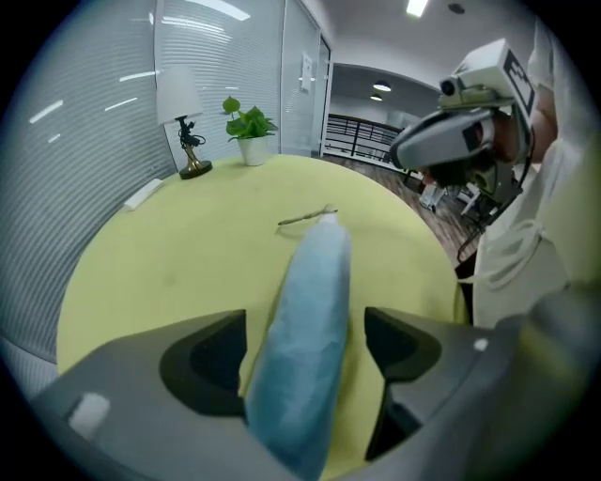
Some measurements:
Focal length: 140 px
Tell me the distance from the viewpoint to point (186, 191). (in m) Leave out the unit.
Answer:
0.333
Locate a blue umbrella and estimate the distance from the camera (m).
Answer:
(309, 281), 0.088 meters
